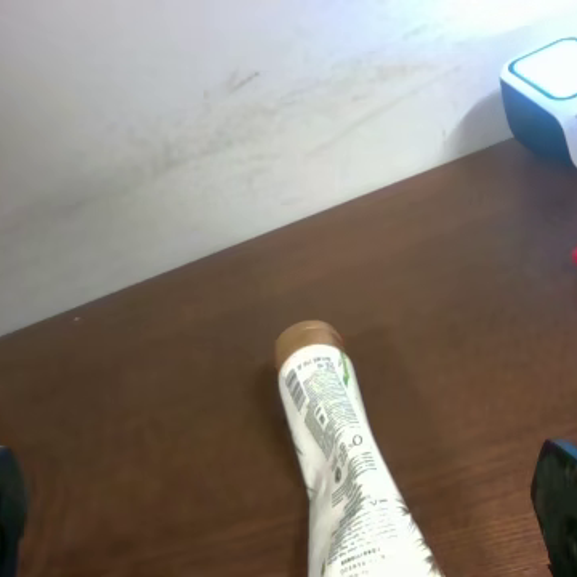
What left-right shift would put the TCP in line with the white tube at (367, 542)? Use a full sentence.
The left-right offset of the white tube at (367, 542) with respect to the end effector is 0.036 m to the right.
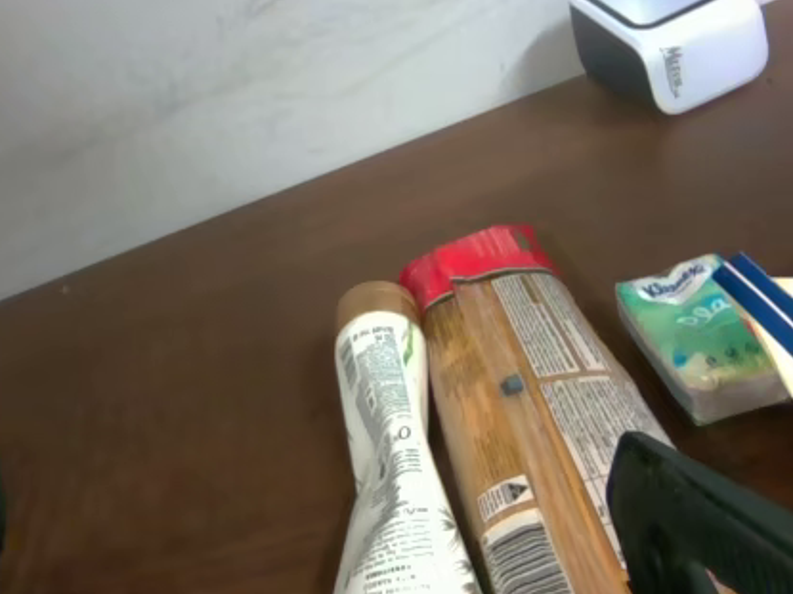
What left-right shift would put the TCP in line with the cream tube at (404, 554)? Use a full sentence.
The left-right offset of the cream tube at (404, 554) with respect to the end effector is 0.034 m to the right.
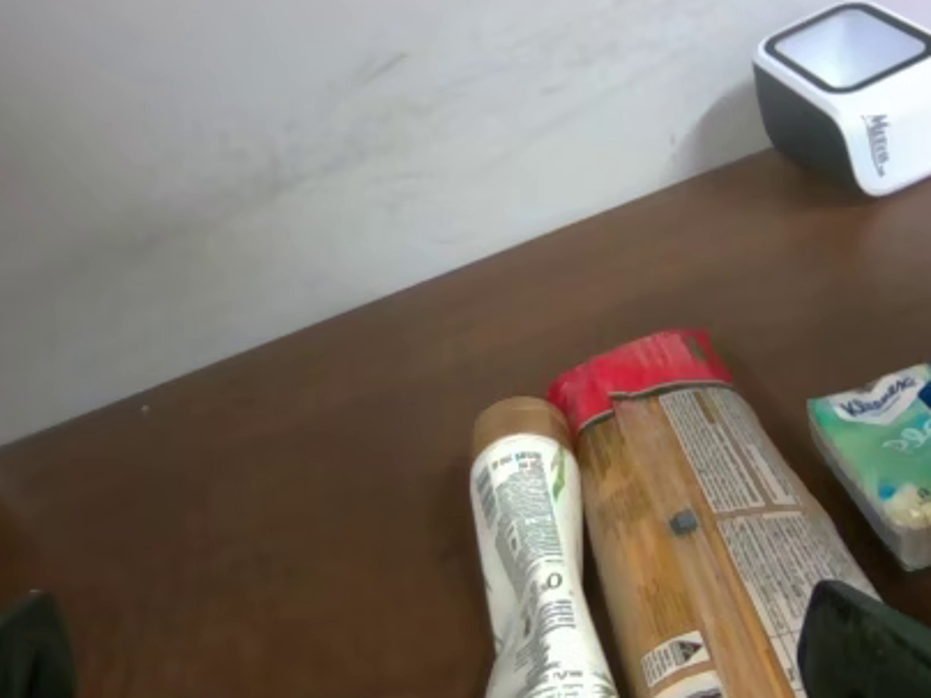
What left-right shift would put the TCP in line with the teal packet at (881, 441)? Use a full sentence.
The left-right offset of the teal packet at (881, 441) with respect to the end effector is 0.160 m to the right.
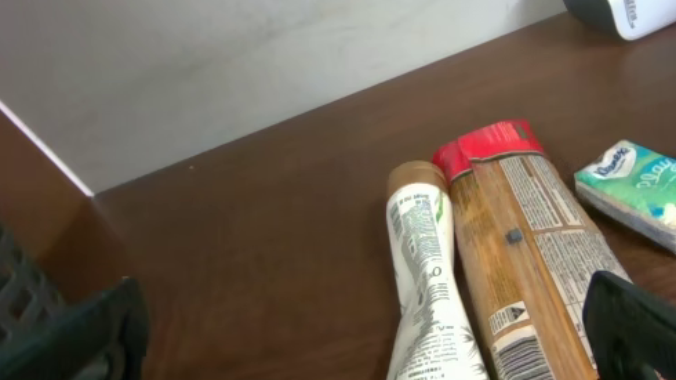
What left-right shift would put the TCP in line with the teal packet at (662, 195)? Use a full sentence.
The left-right offset of the teal packet at (662, 195) with respect to the end effector is 0.168 m to the right.
